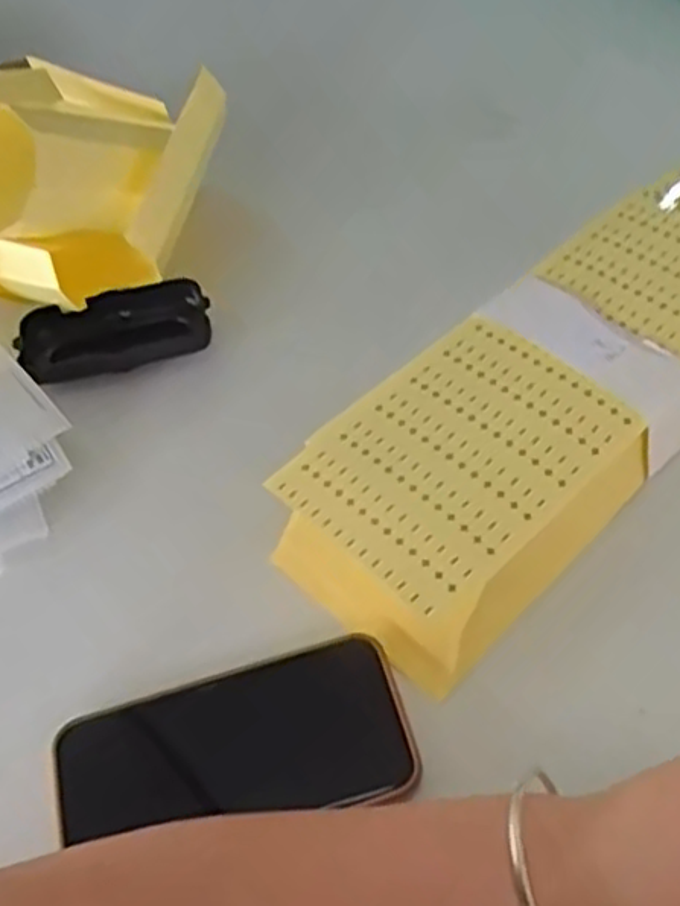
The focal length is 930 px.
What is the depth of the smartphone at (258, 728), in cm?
41.7
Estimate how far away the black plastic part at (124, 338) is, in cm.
55.7
